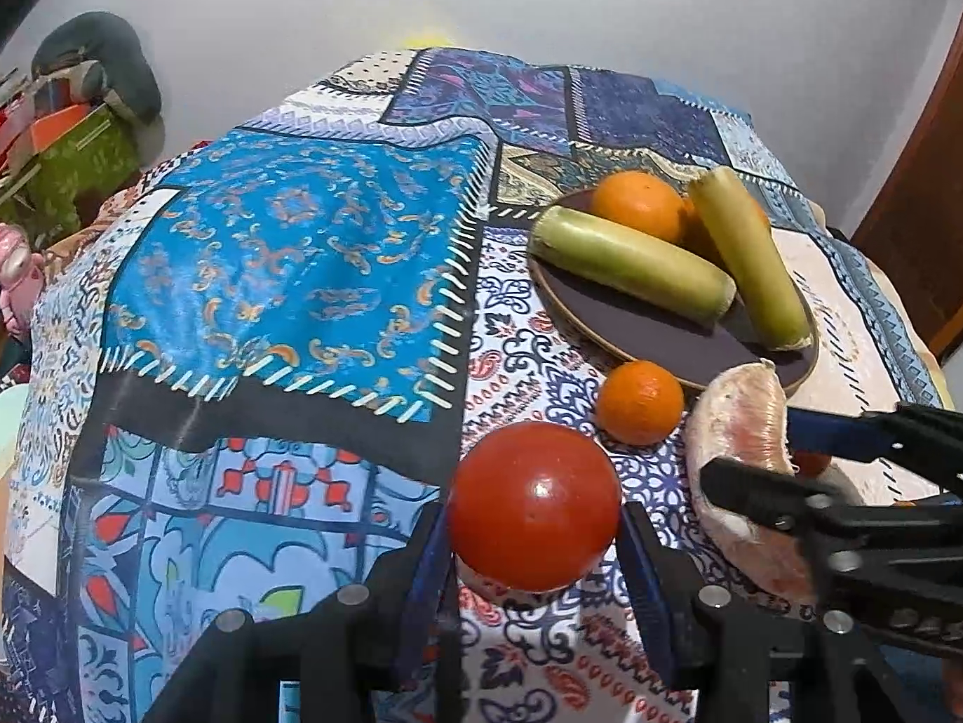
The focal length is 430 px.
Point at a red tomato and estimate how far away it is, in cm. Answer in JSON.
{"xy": [536, 493], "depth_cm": 10.2}
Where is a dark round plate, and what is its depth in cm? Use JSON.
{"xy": [618, 322], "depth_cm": 22.2}
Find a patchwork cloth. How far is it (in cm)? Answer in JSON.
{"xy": [268, 366], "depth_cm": 15.5}
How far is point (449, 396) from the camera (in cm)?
18.4
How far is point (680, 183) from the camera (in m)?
0.38
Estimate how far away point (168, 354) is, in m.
0.15
